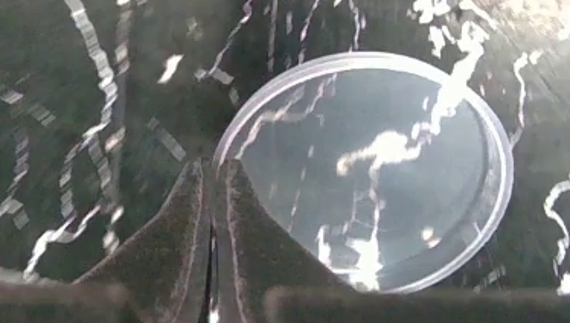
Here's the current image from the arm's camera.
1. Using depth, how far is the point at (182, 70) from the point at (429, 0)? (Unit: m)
The distance is about 0.067 m.
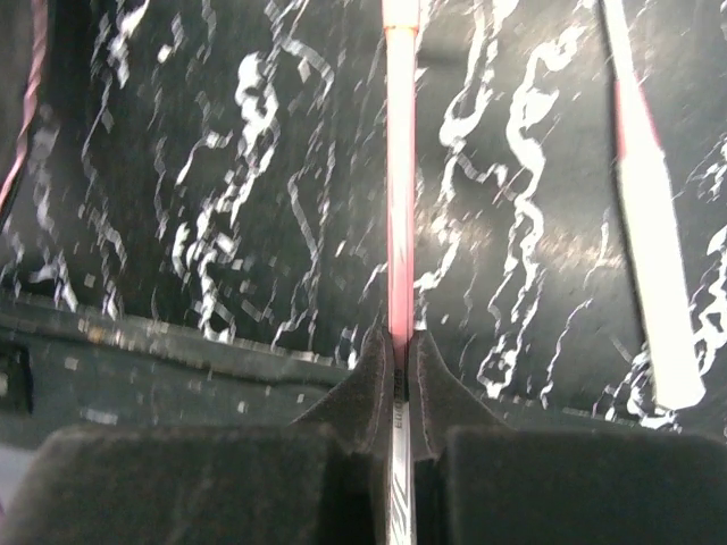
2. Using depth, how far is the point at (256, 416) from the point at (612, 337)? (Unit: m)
The distance is about 0.280 m.
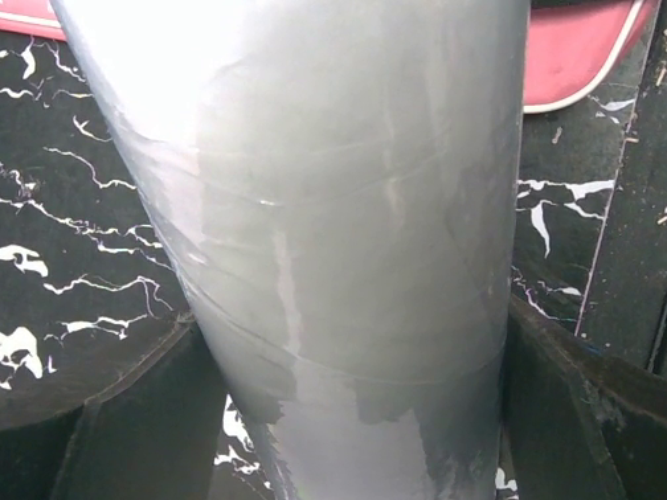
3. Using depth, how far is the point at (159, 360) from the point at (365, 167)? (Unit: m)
The distance is about 0.051 m.
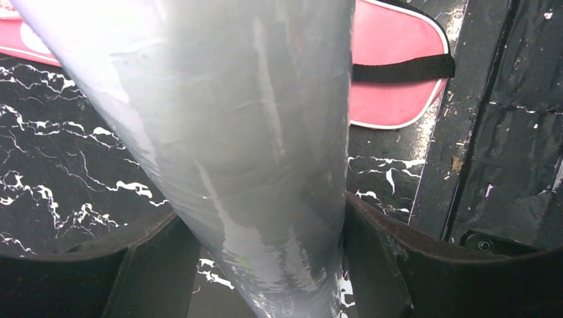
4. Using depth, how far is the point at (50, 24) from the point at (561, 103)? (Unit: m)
The distance is about 0.328 m.
